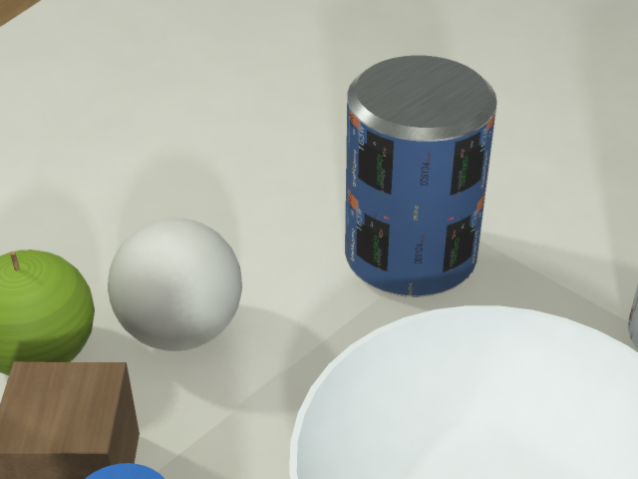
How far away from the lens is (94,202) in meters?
0.624

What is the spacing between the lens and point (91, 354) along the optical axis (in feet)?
1.735

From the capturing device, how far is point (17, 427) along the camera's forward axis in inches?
16.86

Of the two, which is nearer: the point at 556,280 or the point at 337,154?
the point at 556,280

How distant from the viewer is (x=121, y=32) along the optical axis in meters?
0.779

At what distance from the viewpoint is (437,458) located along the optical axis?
47.2 cm

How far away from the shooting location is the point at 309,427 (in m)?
0.445

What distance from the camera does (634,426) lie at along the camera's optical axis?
1.524ft

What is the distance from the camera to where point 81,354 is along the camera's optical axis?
52.9cm

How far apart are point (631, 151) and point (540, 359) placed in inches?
8.85

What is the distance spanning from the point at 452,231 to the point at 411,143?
0.062m

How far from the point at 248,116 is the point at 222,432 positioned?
26.8 centimetres

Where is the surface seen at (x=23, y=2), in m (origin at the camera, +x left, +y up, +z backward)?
(0.604, 0.484, -2.116)

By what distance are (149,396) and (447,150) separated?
188 mm

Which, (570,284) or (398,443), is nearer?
(398,443)

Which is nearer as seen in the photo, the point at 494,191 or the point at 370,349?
the point at 370,349

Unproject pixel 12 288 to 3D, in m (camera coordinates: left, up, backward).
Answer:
(0.143, -0.023, -0.483)
